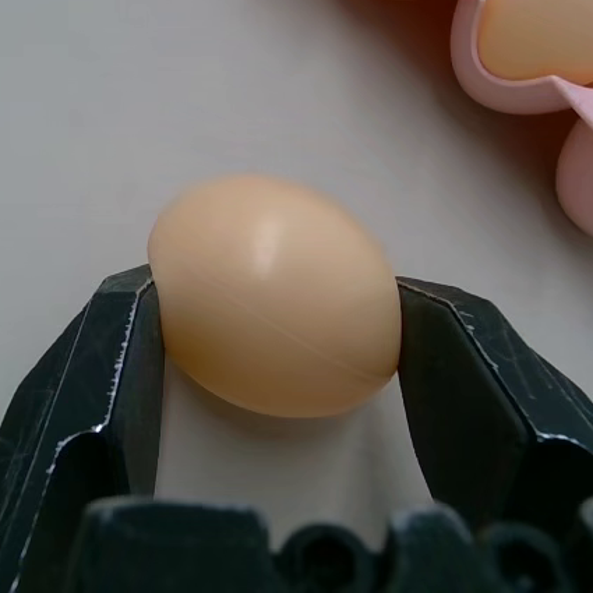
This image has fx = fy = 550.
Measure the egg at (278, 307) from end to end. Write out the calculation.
Actual size ~ 4.0 cm
Edge pixels: (255, 176), (298, 416)
Apparent size = sqrt((298 - 255)**2 + (416 - 176)**2) = 244 px
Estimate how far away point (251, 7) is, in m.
0.15
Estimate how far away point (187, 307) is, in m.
0.08
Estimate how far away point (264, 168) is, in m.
0.13
